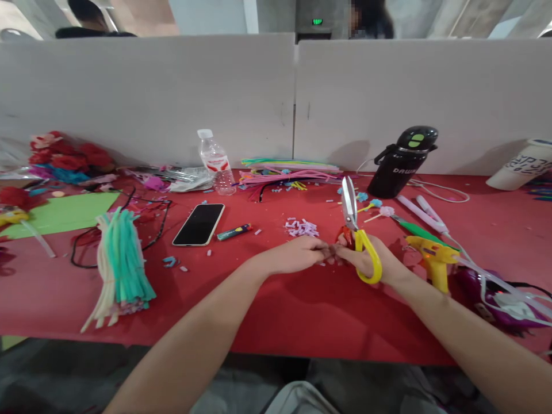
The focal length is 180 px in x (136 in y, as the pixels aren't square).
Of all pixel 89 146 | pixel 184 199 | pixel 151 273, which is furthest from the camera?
pixel 89 146

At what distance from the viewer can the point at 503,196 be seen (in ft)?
1.616

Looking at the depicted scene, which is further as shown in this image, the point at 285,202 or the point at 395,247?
the point at 285,202

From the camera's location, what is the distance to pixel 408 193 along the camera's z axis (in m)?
0.515

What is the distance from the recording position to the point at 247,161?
582mm

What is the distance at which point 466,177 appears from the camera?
23.14 inches

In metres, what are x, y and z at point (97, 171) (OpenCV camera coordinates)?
(-0.621, -0.166, 0.659)

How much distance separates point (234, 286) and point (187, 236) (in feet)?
0.752

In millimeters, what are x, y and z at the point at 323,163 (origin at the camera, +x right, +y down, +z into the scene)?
(165, -198, 610)

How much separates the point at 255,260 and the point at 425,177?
694 mm

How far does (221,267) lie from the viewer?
34.4cm

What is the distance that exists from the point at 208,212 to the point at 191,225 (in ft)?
0.183

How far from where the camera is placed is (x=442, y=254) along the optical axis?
0.849 feet

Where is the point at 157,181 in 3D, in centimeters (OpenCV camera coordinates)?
(-37.9, -10.8, 59.4)

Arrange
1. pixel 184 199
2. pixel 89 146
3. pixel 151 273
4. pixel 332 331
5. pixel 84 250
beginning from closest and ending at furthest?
1. pixel 332 331
2. pixel 151 273
3. pixel 84 250
4. pixel 184 199
5. pixel 89 146

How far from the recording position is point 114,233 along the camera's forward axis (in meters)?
0.378

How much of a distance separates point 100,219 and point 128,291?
26.3 centimetres

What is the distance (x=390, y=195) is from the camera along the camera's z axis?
1.599ft

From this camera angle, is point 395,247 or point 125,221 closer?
point 395,247

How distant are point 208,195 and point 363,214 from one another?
0.449 metres

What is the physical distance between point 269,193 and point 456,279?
1.558 feet

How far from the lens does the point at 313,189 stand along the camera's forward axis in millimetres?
549

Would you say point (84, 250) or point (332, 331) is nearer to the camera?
point (332, 331)
